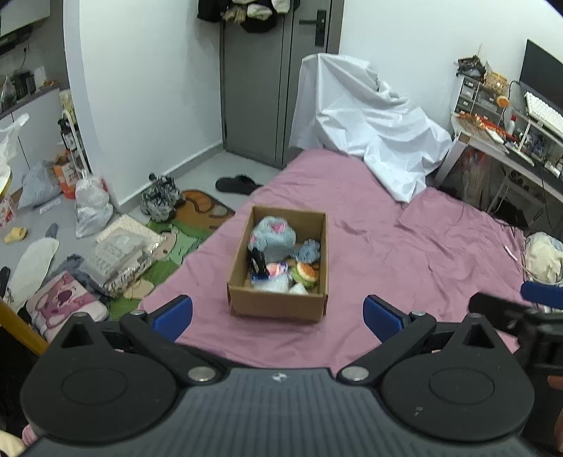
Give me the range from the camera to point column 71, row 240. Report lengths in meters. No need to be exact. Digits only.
1.09
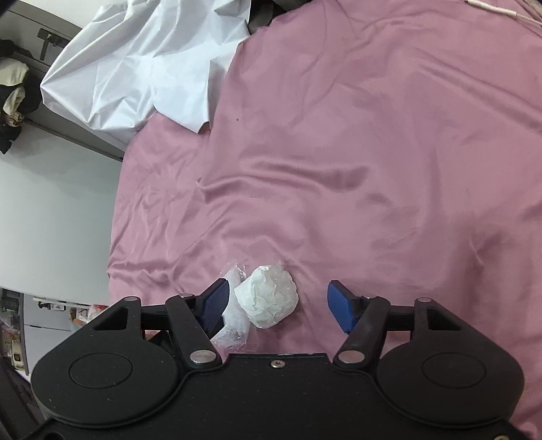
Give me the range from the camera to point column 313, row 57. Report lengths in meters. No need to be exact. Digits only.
0.23
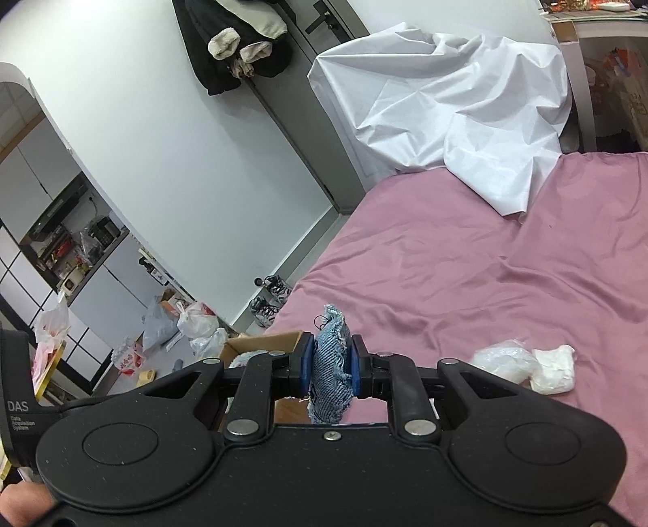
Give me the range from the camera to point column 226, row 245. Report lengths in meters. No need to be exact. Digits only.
1.37
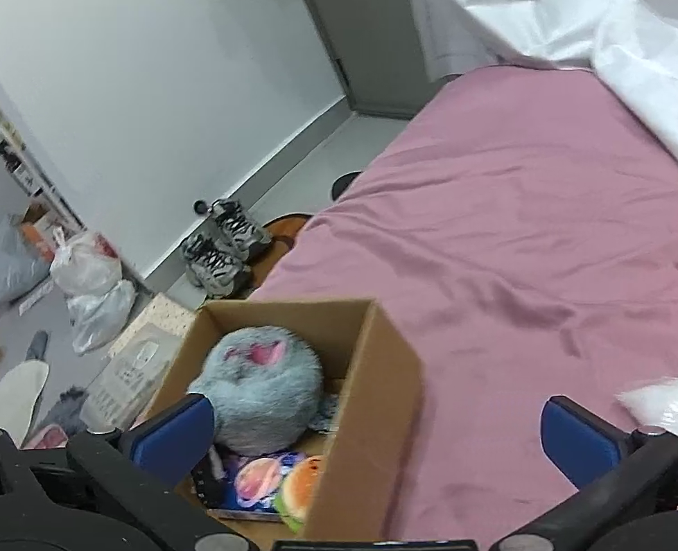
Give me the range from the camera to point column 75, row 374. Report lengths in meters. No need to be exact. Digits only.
1.29
